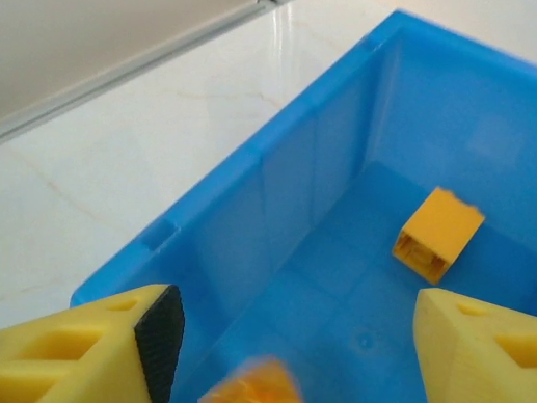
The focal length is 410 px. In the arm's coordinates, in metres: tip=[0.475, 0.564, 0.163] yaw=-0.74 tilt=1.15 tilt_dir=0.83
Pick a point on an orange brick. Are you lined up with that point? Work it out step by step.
Orange brick: pixel (436, 233)
Going straight down, the gripper lands at: (290, 395)
Offset right in the image ≈ 0.079 m
Offset up in the image ≈ 0.079 m
Image right, in the arm's axes = (cos(yaw), sin(yaw)) = (cos(-0.74), sin(-0.74)) = (0.738, -0.674)
Image up, in the arm's axes = (-sin(yaw), cos(yaw)) = (0.674, 0.738)
Move = offset right × image right + offset up × image up = 0.079 × (0.738, -0.674) + 0.079 × (0.674, 0.738) = (0.112, 0.005) m
Target = tip + move = (0.475, 0.564) + (0.112, 0.005) = (0.587, 0.569) m
Distance to move = √(0.112² + 0.005²) = 0.112 m
Lined up (within 0.02 m)? 0.112 ≥ 0.02, so no
